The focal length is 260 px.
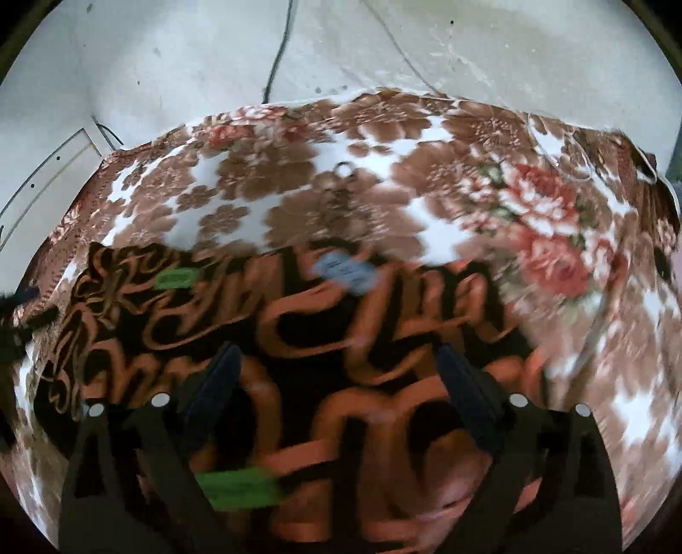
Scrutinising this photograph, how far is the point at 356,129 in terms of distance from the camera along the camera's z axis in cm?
44.6

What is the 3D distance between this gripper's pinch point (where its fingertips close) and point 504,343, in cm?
13.4

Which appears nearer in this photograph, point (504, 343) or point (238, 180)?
point (504, 343)

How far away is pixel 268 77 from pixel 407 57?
33.2cm

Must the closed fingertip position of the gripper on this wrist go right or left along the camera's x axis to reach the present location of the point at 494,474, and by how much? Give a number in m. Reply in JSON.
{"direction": "right", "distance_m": 0.035}

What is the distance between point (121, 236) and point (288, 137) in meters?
0.399

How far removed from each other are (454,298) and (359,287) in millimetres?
88

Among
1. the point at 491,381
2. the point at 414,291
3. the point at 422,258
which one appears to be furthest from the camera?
the point at 422,258

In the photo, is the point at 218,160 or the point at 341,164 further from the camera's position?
the point at 218,160

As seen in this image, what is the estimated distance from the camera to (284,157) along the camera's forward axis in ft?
1.330

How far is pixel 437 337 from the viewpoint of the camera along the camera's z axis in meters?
0.189

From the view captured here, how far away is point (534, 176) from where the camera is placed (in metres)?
0.359

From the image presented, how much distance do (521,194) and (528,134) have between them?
18.4cm

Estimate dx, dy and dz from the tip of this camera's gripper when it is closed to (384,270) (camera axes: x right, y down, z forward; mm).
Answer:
(36, -42, 94)

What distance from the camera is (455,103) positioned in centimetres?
42.5

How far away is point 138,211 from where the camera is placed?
421 mm

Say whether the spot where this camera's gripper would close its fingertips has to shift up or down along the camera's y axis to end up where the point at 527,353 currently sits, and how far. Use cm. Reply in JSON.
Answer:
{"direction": "down", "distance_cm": 2.5}

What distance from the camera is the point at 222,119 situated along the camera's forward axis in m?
0.545

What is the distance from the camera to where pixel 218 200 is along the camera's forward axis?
0.405m

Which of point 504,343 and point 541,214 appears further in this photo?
point 541,214

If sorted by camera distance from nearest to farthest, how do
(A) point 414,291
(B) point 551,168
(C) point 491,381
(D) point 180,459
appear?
(D) point 180,459 → (C) point 491,381 → (A) point 414,291 → (B) point 551,168

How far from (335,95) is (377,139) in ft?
0.706

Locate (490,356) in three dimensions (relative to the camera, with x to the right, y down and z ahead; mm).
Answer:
(111, 60, 166)

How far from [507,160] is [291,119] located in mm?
463

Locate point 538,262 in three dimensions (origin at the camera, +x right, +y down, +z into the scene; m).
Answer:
(0.262, -0.018, 0.276)

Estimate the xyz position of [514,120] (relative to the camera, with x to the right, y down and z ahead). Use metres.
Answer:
(0.366, -0.328, 0.389)

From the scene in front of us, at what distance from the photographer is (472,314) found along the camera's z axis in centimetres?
20.2
